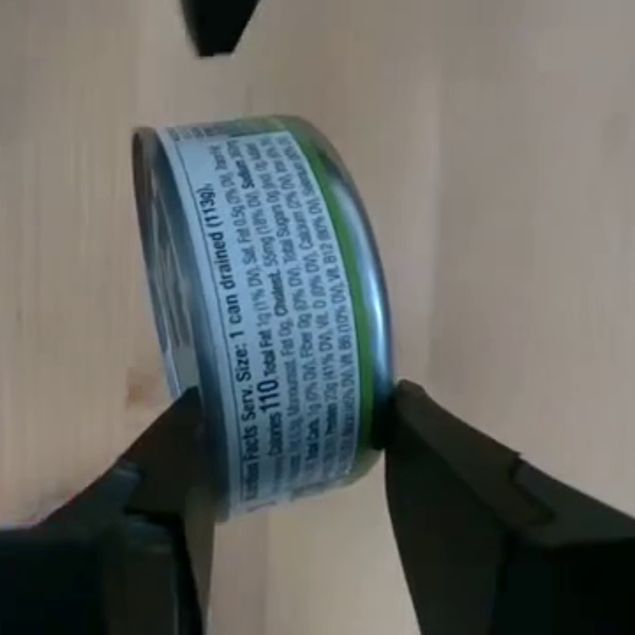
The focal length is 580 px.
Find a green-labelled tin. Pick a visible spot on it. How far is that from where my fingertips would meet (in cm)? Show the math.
Where the fingertips would meet: at (292, 412), depth: about 10.9 cm
Green-labelled tin: at (268, 300), depth: about 8.9 cm
Forward = object depth - fingertip depth = 8.9 - 10.9 = -2.0 cm
Right of the fingertips: about -0.6 cm
Down from the fingertips: about -2.1 cm
Distance = sqrt(forward^2 + right^2 + down^2) = sqrt((-2.0)^2 + (-0.6)^2 + (-2.1)^2) = 3.0 cm
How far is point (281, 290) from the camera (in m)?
0.09
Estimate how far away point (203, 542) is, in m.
0.08
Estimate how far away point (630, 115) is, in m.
0.17
